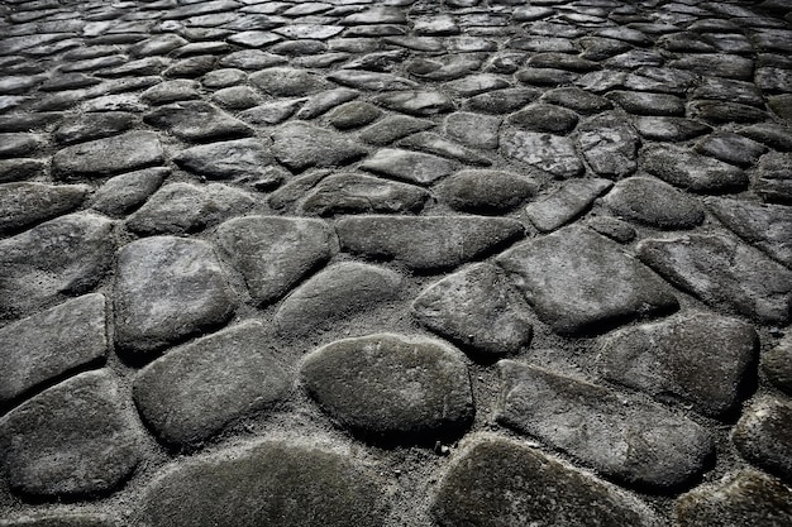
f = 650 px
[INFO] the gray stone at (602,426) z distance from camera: 64 centimetres.
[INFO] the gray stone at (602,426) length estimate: 21 centimetres.
